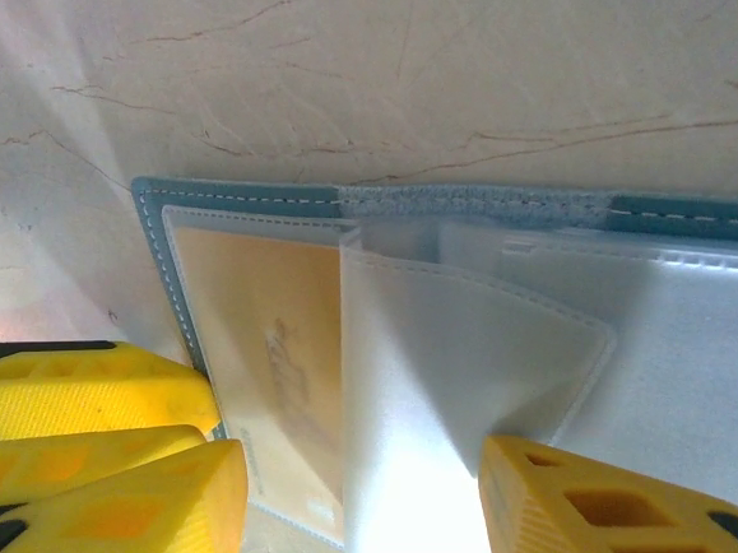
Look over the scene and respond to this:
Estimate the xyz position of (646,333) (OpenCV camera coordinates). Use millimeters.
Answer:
(39, 8, 72)

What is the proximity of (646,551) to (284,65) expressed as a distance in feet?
0.299

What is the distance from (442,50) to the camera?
0.076m

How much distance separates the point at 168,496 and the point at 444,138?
68 millimetres

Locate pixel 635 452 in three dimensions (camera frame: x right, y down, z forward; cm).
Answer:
(4.2, 2.8, 8.1)

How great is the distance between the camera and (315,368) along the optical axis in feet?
0.358

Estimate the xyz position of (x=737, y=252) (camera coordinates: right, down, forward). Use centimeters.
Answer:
(4.7, -0.3, 6.4)

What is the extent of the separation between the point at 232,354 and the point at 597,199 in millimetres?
90

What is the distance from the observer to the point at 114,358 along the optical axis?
13.6 cm

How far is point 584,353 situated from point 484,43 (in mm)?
48

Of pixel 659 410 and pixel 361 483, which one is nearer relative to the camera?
pixel 659 410

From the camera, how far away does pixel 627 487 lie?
7.1cm

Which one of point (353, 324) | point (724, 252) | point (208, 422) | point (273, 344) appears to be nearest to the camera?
point (724, 252)

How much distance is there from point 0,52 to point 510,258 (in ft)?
0.497

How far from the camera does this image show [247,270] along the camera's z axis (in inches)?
4.24

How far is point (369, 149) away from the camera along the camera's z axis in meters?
0.089

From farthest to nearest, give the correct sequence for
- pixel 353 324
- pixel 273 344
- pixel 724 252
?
1. pixel 273 344
2. pixel 353 324
3. pixel 724 252

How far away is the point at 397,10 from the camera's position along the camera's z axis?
77mm

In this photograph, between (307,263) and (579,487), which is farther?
(307,263)

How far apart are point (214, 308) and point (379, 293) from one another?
53 mm

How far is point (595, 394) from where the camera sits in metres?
0.080

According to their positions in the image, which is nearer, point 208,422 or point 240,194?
point 240,194

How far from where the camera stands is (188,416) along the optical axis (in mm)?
135
